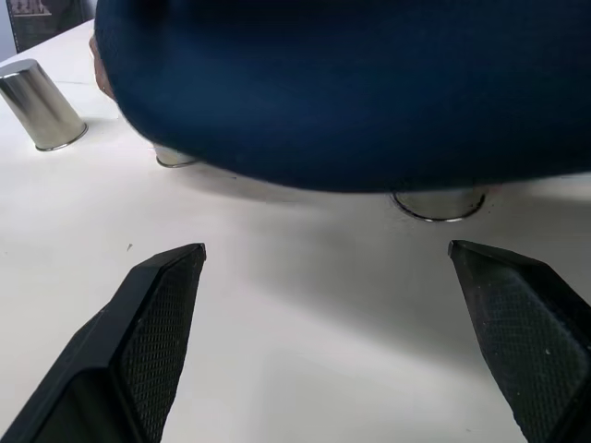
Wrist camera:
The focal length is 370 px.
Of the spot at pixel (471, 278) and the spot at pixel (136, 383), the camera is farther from the spot at pixel (471, 278).
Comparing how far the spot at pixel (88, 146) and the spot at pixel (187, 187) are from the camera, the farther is the spot at pixel (88, 146).
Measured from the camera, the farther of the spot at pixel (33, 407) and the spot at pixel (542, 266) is the spot at pixel (542, 266).
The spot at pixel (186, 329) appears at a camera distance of 8.8 cm.
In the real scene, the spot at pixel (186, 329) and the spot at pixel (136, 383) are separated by 2.6 cm, point to point.
